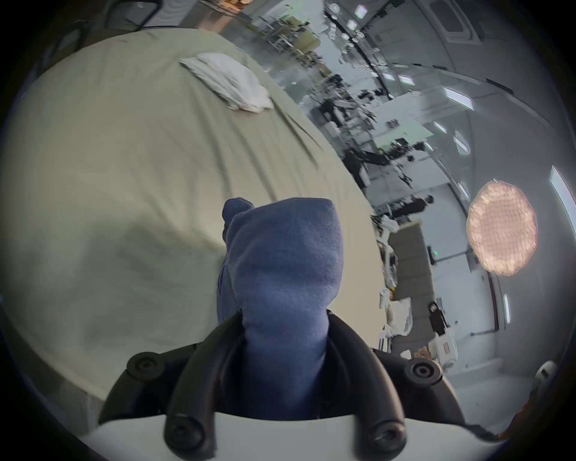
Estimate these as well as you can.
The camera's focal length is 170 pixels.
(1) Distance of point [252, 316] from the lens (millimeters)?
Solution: about 70 mm
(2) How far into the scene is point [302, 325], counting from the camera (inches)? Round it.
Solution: about 3 in
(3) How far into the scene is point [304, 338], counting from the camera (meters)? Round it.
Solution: about 0.06 m
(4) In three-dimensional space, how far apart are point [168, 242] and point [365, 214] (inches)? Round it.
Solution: about 42 in
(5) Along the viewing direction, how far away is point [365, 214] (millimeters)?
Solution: about 1013 mm
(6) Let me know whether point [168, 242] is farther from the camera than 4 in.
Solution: yes
